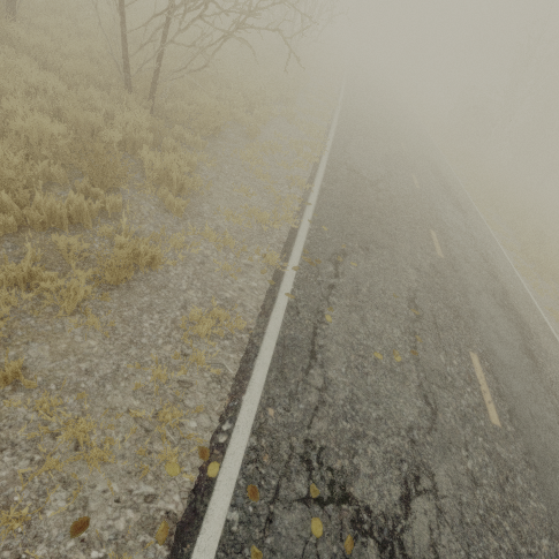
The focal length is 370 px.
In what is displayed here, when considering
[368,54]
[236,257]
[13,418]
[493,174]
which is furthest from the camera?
[368,54]

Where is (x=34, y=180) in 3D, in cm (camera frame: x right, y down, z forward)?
(-325, -131, 515)

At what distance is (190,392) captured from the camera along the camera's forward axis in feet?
12.9

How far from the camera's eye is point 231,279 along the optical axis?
560cm

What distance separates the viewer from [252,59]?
16620 mm

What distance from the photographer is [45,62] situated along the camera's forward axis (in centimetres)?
847

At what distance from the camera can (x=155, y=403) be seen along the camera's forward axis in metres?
3.70

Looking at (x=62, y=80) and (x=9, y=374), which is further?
(x=62, y=80)

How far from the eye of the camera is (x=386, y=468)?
13.0 feet

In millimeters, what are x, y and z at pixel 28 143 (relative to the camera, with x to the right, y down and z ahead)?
(-3985, -2157, 6189)

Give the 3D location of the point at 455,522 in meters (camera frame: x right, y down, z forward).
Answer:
(1.90, 2.61, 3.78)

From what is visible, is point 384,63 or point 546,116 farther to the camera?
point 384,63

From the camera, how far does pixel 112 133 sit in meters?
6.75

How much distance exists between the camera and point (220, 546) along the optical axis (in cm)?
290

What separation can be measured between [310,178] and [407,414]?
6.92 metres

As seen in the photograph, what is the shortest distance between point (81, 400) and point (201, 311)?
1635 mm

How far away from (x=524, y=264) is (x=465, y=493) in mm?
12098

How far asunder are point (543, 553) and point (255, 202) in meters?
6.98

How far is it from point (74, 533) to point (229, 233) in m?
4.65

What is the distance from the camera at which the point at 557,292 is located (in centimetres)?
1241

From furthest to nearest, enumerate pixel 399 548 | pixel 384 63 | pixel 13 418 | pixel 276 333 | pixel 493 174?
pixel 384 63, pixel 493 174, pixel 276 333, pixel 399 548, pixel 13 418

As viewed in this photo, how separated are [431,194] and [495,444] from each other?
10.6 meters
